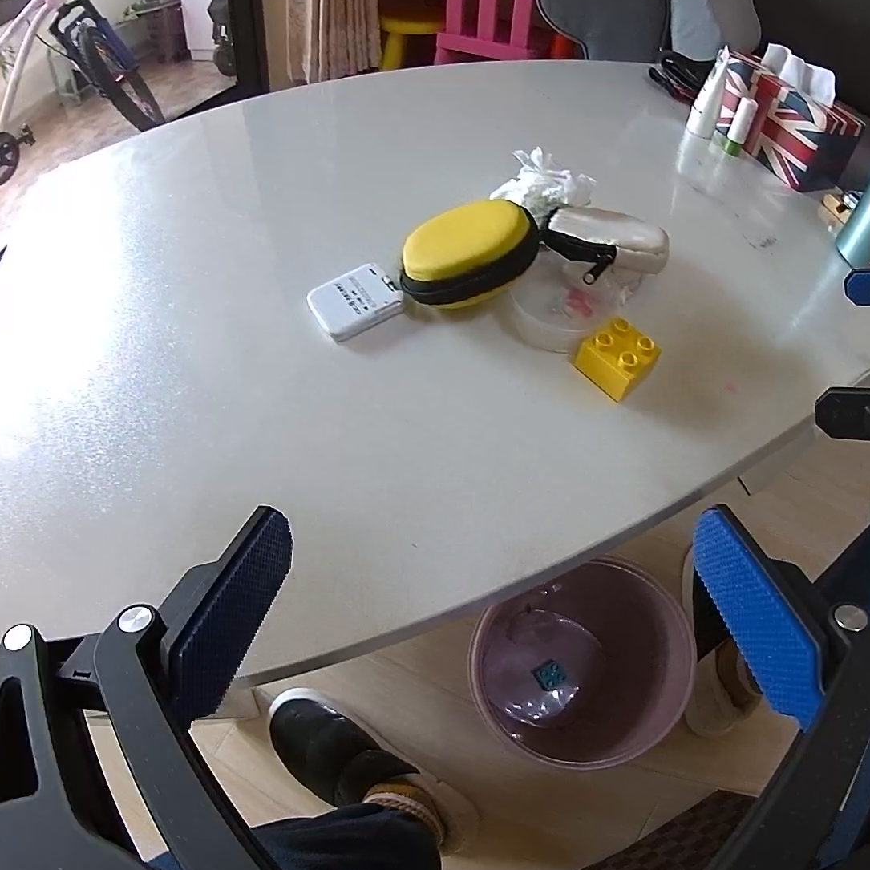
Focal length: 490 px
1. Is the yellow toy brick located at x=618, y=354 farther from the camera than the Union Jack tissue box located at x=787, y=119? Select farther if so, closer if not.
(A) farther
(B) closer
B
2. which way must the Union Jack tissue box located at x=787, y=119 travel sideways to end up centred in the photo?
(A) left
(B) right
A
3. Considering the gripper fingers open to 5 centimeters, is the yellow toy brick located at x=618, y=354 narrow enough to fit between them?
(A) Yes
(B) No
A
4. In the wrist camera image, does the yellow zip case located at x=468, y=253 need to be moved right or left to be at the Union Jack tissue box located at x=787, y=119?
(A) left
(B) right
B
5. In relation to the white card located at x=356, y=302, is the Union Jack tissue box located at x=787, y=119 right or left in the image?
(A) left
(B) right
B
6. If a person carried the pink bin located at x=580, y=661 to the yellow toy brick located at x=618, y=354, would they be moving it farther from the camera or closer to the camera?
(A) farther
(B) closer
B
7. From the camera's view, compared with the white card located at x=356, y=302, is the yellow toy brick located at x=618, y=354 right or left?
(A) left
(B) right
B
